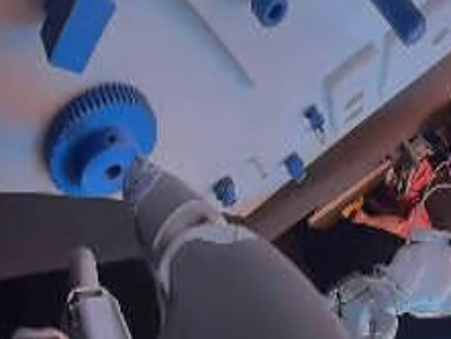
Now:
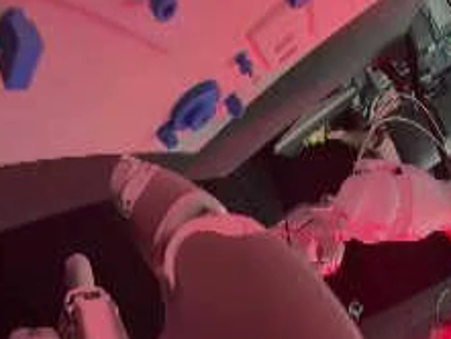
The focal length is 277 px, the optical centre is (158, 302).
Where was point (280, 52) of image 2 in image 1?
[348, 109]
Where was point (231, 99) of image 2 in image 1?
[293, 157]
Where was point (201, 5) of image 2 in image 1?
[295, 26]
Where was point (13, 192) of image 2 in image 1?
[45, 230]
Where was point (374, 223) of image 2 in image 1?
[428, 296]
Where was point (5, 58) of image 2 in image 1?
[59, 7]
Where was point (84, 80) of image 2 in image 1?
[151, 95]
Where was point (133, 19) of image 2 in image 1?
[226, 18]
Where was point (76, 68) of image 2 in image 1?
[145, 74]
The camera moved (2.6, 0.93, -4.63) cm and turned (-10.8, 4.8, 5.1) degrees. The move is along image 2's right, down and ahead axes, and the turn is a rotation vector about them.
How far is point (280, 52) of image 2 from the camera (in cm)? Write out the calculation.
Same point in image 1: (348, 109)
Lens distortion: too large to triangulate
Depth ≈ 23.9 cm
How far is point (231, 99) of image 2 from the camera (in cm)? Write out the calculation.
Same point in image 1: (293, 157)
Lens distortion: too large to triangulate
Depth ≈ 30.1 cm
